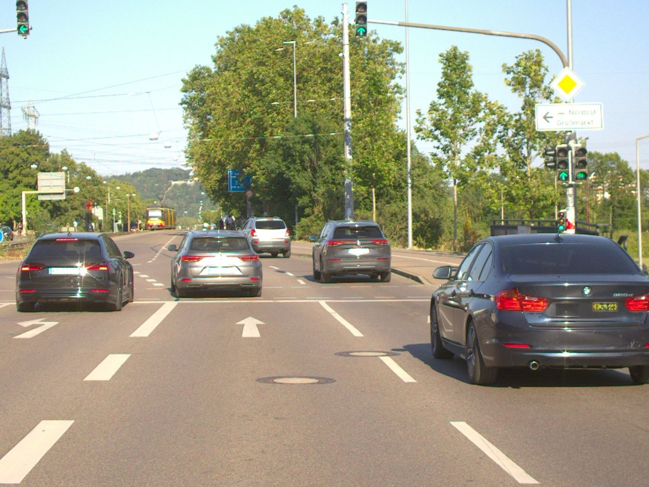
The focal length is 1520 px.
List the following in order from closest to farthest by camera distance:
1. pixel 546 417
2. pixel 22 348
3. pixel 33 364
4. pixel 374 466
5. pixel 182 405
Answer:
pixel 374 466 → pixel 546 417 → pixel 182 405 → pixel 33 364 → pixel 22 348

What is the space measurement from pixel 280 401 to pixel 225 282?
17.8 meters

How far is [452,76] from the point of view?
6287 cm

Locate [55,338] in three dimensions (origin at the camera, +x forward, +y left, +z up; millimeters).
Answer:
(20570, 3656, -1287)

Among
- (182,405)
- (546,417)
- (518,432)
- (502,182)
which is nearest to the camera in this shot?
(518,432)

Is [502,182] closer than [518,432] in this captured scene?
No

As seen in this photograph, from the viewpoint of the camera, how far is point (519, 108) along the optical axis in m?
52.0

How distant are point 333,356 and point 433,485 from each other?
8840mm

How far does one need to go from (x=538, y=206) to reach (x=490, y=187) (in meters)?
11.2

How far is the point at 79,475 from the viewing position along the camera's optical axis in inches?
371

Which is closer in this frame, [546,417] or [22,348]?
[546,417]

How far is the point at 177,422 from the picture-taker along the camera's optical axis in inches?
467

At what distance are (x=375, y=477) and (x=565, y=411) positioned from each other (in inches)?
148

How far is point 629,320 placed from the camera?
13.2 m

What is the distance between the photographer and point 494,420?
12083 millimetres

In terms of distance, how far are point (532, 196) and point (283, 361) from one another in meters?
34.6

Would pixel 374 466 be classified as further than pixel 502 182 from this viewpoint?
No

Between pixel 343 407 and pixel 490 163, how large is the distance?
166 feet

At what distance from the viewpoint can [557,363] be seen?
13019mm

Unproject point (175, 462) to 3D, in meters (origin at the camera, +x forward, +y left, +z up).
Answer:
(9.84, 0.97, -1.41)

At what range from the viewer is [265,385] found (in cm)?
1467

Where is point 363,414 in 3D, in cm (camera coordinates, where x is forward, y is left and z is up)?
(1240, -32, -139)

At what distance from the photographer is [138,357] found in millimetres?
17484
